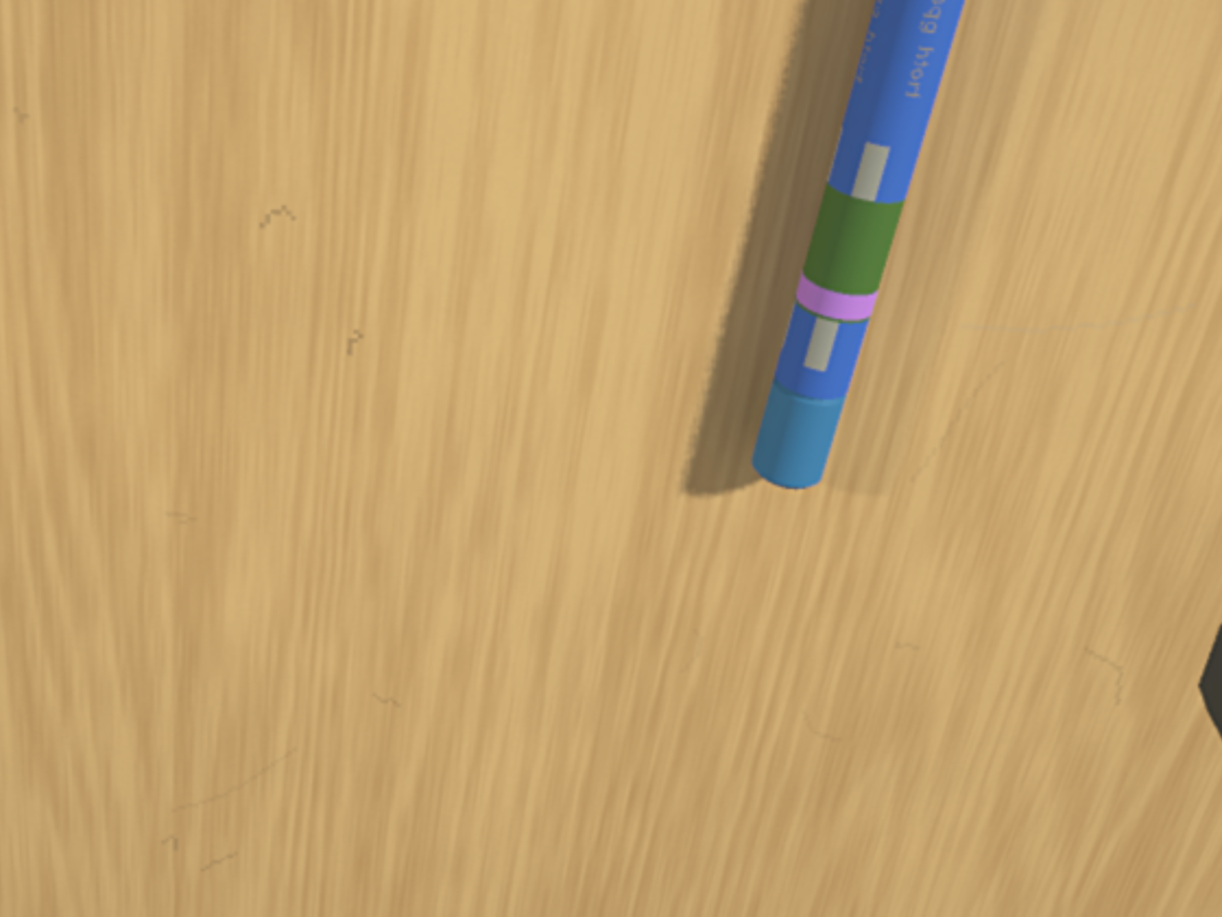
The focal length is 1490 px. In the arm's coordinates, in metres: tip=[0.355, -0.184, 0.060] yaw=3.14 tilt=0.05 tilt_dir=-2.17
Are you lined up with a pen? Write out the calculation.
Pen: pixel (873, 164)
Going straight down, the gripper lands at: (453, 128)
Error right in the picture ≈ 0.051 m
Error up in the picture ≈ -0.002 m
Picture right, in the arm's axes = (cos(yaw), sin(yaw)) = (cos(3.14), sin(3.14)) = (-1.000, 0.002)
Picture up, in the arm's axes = (-sin(yaw), cos(yaw)) = (-0.002, -1.000)
Move = error right × picture right + error up × picture up = 0.051 × (-1.000, 0.002) + (-0.002) × (-0.002, -1.000) = (-0.051, 0.002) m
Target = tip + move = (0.355, -0.184) + (-0.051, 0.002) = (0.304, -0.182) m
Length of the move = √((-0.051)² + 0.002²) = 0.051 m
Lined up (within 0.02 m)? 0.051 ≥ 0.02, so no
